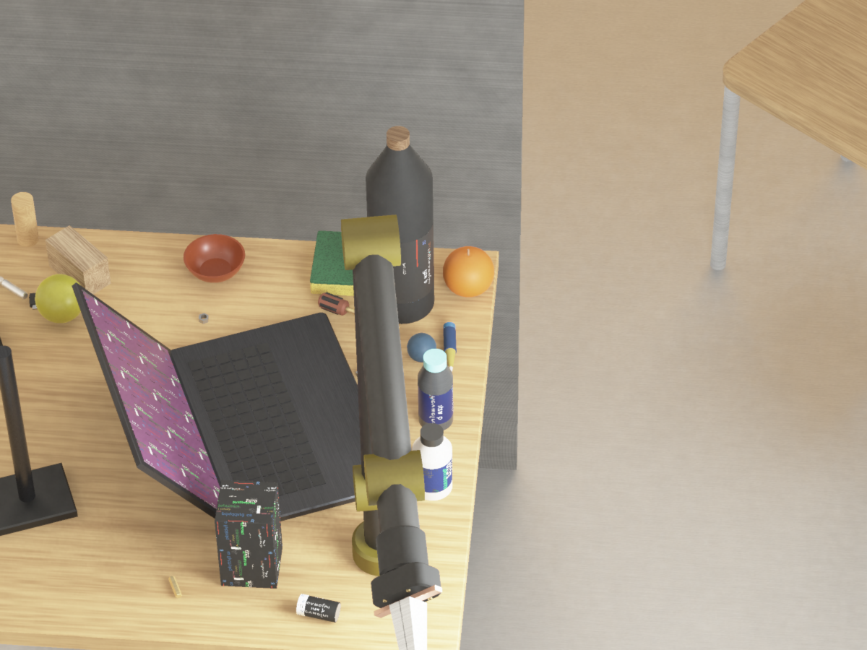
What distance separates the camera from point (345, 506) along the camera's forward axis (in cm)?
382.2

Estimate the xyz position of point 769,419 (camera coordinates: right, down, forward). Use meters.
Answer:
(0.572, 0.160, 5.067)

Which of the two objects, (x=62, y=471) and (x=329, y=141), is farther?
(x=329, y=141)

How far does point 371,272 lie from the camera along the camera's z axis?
131.80 inches

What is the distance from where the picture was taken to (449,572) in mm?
3746

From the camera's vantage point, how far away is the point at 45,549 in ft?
12.40

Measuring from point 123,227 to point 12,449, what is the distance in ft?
3.17

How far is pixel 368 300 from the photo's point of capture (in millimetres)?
3345

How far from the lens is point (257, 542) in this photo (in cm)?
366.5

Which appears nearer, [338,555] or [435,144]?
[338,555]

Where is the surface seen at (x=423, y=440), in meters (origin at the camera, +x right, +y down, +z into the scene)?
(-0.012, 0.147, 3.765)

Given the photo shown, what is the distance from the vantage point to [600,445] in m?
5.03

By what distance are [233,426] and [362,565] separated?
29.3cm

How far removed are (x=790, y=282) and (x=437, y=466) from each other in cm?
165.4

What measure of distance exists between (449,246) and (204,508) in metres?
1.00

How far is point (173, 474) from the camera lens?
3707 mm

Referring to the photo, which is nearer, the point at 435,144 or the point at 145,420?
the point at 145,420
